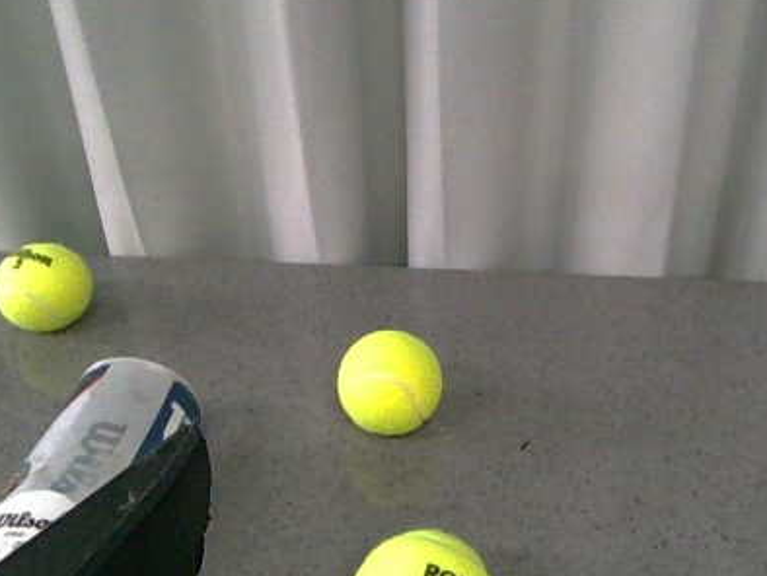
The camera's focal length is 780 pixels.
the can seen at (63,466) forward separation from the fingertips along the tool axis: 0.211 metres
side shift to align with the can seen at (63,466): 0.206 metres left
